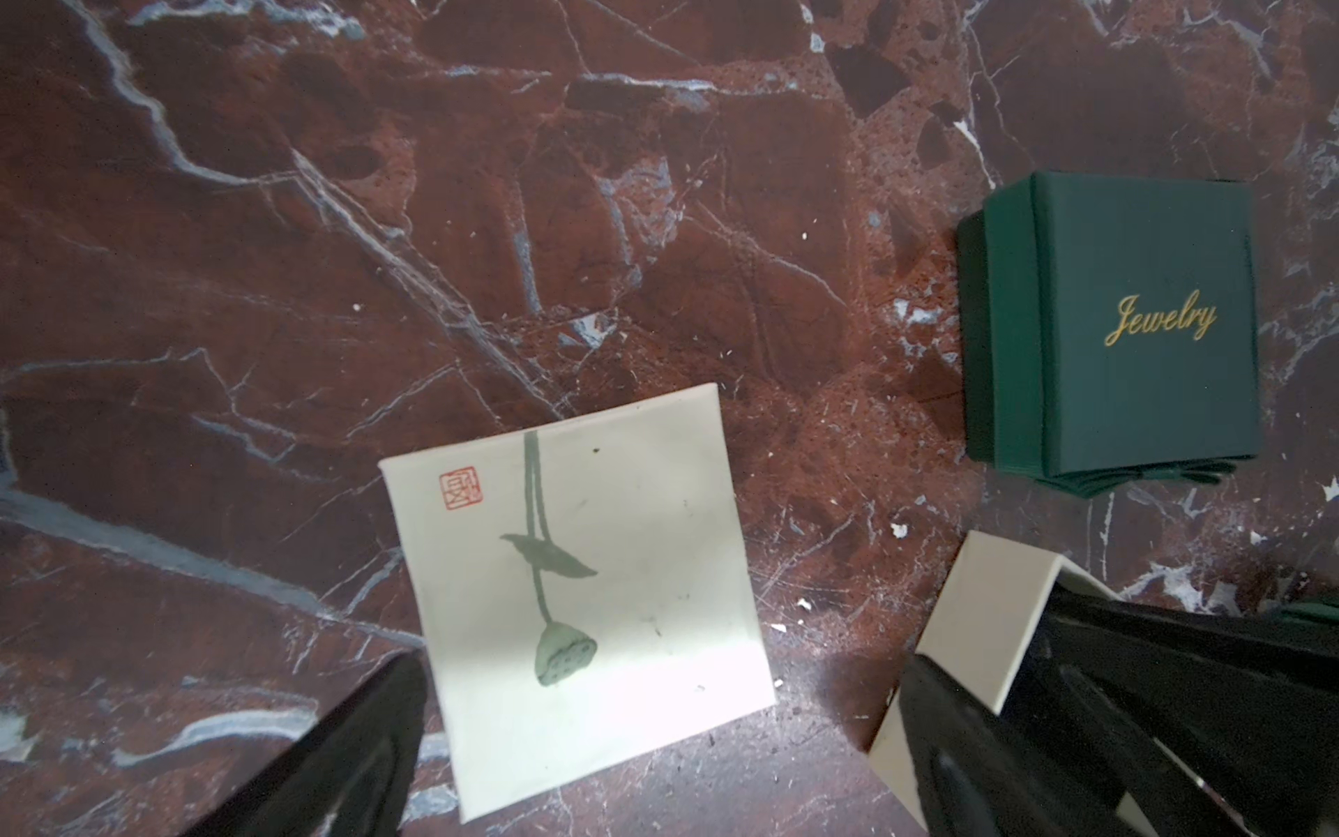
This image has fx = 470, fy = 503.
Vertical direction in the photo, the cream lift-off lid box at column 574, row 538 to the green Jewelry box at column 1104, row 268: up.
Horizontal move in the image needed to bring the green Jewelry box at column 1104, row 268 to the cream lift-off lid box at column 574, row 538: left.
